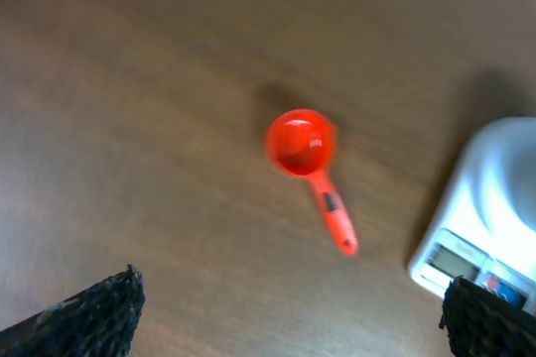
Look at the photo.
Operator: Assuming the gripper stays put, which way should the white scale at pixel (x=480, y=246) be moved to align with it? Answer left or right.
Robot: left
Operator: Please determine whether the small orange plastic scoop at pixel (x=300, y=137) is within 39 cm of the gripper's fingertips in straight-line distance.
Robot: yes
